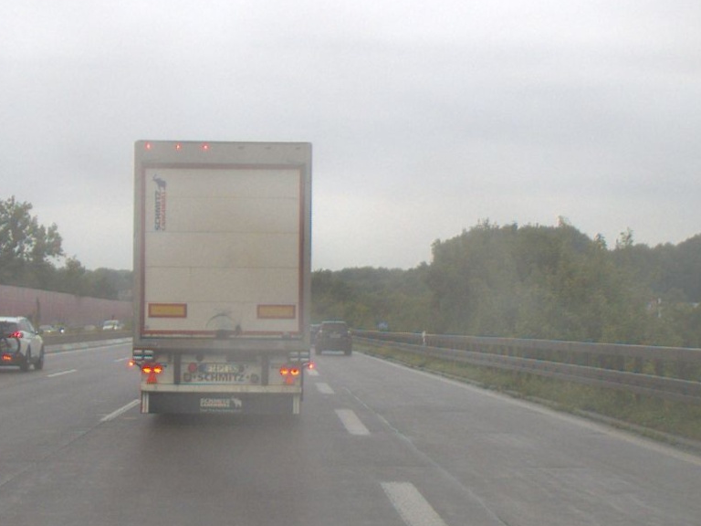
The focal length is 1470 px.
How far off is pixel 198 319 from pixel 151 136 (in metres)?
2.50

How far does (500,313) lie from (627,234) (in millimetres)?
7155

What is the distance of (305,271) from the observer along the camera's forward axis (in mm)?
20498

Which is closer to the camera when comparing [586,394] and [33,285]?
[33,285]

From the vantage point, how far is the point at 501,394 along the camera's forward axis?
3174 centimetres

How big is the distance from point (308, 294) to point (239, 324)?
105 centimetres

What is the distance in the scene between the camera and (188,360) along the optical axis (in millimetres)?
20403

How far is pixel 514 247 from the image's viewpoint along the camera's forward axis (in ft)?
262

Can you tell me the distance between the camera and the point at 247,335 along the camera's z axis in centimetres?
2047

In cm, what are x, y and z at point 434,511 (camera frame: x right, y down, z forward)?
(67, 191, 1191)

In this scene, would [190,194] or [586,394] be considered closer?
[190,194]

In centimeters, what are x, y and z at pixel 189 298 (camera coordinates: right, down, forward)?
(-225, 47, 2043)

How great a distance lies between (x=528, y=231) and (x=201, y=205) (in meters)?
60.3

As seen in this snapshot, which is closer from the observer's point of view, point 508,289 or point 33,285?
point 33,285

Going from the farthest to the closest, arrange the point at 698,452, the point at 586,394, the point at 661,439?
the point at 586,394, the point at 661,439, the point at 698,452

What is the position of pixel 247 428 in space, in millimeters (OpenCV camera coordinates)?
(-1425, 2193, 20375)

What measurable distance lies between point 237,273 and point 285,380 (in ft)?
5.15

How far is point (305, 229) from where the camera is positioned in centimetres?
2052

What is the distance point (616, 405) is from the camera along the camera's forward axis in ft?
82.1

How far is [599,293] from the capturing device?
5738 centimetres

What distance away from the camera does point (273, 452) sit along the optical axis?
55.9 feet

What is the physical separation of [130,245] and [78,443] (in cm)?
338

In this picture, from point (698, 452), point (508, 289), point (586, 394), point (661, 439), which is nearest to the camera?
point (698, 452)
